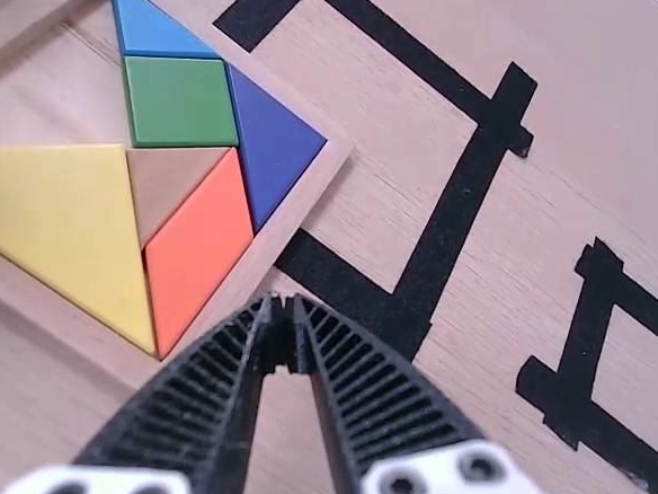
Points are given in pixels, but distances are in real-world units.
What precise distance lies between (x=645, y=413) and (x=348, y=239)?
6.02 inches

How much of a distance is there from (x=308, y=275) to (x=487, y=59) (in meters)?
0.159

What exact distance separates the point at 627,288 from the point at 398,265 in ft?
0.406

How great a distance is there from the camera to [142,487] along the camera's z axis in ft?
0.241

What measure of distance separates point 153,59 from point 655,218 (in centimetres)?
25.7

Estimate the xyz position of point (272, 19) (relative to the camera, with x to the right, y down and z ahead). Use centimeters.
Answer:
(-2.4, -9.7, 21.8)

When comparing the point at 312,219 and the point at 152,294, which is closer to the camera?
the point at 152,294

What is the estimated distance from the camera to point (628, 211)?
266 millimetres

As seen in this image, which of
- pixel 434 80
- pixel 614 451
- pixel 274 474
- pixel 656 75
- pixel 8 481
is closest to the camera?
pixel 8 481

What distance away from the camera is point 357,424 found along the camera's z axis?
0.088 m

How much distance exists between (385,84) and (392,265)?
0.087 m

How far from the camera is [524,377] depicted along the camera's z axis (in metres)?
0.208

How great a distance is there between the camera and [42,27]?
176mm

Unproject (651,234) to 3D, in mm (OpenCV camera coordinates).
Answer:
(167, -7, 267)

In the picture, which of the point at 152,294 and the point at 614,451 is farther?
the point at 614,451

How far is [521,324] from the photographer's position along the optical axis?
0.216 meters

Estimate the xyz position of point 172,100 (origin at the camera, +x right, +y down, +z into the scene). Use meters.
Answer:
(-0.055, -0.051, 0.179)

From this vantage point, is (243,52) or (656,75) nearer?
(243,52)

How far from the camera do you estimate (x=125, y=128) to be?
6.92 inches

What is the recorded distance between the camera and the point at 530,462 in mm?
196

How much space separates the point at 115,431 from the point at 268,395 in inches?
3.35

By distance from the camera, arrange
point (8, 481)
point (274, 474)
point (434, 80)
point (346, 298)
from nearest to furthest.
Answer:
point (8, 481) → point (274, 474) → point (346, 298) → point (434, 80)

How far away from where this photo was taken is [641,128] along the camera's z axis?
0.295 meters
